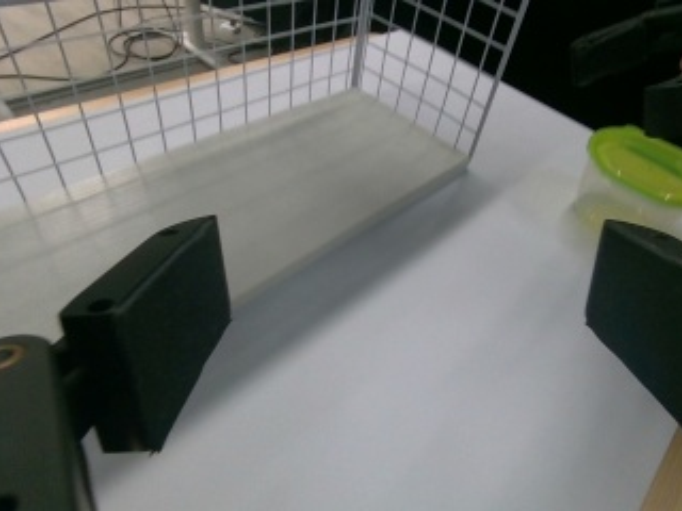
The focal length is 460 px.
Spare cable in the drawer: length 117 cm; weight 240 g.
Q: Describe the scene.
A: Two black gripper fingers are spread apart above a white tabletop. A pale flat board with grey wire mesh along its back and one end sits on the table, and a clear tub with a bright green lid is at the right. Cables lie on the floor in the background.
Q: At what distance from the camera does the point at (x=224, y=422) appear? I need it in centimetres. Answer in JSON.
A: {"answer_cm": 24.5}
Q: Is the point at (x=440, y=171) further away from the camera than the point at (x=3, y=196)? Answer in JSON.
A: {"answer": true}
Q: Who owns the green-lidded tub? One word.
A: Unknown
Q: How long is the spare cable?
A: The spare cable is 117 cm long.
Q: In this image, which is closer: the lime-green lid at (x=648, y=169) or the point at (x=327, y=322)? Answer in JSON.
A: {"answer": "point at (x=327, y=322)"}
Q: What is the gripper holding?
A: Nothing
